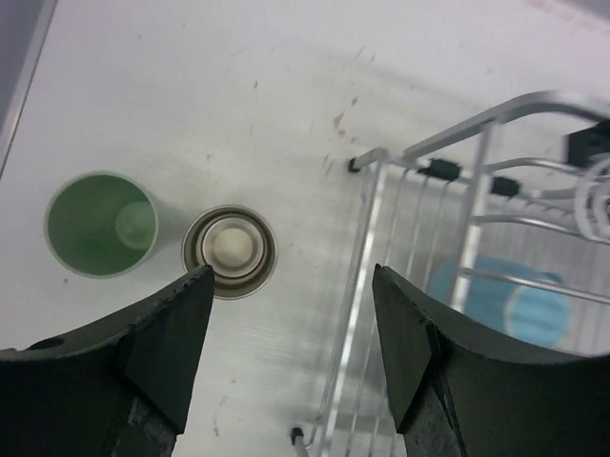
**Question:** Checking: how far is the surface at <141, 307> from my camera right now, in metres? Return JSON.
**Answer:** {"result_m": 0.100}

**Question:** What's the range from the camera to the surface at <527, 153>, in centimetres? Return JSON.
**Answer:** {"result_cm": 43.9}

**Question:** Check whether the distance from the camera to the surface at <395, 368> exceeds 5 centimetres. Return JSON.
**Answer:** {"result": true}

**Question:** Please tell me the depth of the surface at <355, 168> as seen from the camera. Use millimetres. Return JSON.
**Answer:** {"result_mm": 392}

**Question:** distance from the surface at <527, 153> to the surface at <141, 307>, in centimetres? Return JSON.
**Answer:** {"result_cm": 46.9}

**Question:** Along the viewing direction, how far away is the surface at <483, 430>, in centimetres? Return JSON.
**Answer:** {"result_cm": 6.3}

